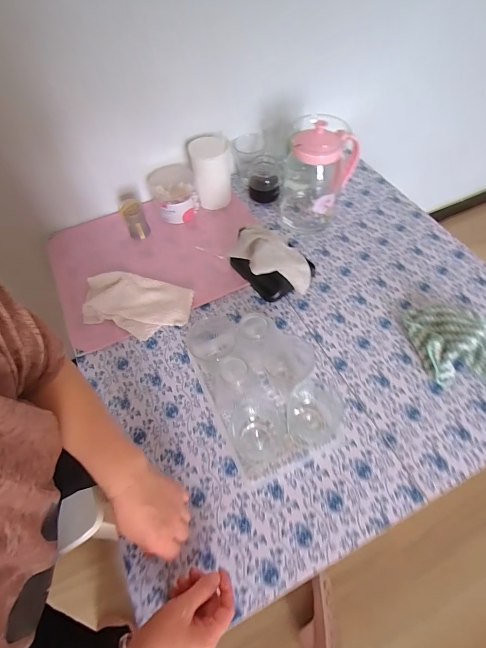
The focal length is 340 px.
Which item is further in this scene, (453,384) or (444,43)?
(444,43)

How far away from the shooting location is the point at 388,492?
0.461 m

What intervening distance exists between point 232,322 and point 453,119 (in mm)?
1072

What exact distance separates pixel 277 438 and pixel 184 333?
0.242 m

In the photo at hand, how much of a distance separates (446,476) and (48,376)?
0.524m

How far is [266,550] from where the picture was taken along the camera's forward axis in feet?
1.425

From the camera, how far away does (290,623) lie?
801mm

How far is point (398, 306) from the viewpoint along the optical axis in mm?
624

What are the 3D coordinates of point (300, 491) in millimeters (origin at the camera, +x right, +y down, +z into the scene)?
(80, 233, 465)

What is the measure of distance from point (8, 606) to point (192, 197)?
26.72 inches

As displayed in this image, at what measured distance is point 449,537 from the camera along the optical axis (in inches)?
34.09

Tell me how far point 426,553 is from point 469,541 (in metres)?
0.120

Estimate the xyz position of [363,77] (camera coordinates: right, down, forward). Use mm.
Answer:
(295, -603, 823)

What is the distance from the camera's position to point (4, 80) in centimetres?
38.5

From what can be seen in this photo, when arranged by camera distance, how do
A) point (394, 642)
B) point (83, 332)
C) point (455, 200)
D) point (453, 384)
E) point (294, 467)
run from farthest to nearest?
point (455, 200) → point (394, 642) → point (83, 332) → point (453, 384) → point (294, 467)

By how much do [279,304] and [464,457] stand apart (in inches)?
14.46

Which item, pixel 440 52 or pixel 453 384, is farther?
pixel 440 52

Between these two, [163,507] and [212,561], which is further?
[212,561]

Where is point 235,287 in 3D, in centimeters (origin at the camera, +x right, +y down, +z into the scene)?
(-1.4, -7.0, 64.6)

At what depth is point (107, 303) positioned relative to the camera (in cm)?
60.9

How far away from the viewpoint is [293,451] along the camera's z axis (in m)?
0.491

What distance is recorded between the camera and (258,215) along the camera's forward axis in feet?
2.442

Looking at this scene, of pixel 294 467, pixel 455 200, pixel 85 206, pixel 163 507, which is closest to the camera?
pixel 163 507
